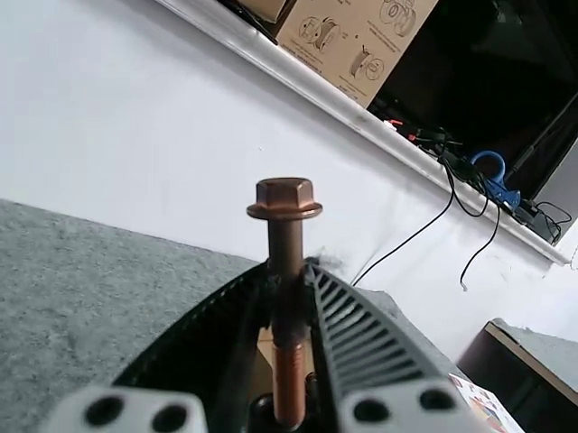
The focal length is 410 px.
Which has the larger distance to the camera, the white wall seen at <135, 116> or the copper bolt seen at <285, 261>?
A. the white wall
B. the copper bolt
A.
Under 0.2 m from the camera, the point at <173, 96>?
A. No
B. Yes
A.
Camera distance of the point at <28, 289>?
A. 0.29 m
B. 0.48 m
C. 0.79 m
A.
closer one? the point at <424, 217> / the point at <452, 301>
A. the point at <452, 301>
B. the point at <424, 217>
B.
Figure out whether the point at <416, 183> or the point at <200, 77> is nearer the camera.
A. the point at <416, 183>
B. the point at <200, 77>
B.
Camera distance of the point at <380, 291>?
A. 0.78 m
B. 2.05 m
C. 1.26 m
A.
